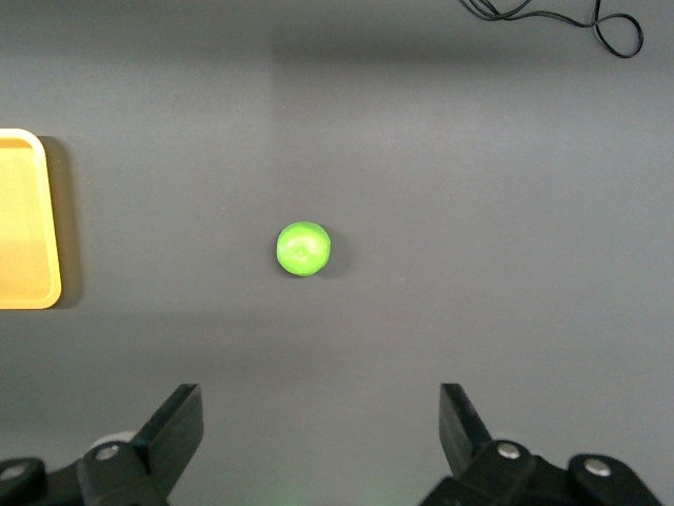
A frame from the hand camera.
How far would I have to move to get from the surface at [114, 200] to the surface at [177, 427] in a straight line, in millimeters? 586 millimeters
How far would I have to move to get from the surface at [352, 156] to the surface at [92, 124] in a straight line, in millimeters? 389 millimeters
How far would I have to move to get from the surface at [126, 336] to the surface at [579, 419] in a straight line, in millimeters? 752 millimeters
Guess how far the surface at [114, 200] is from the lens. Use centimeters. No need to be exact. 62 centimeters
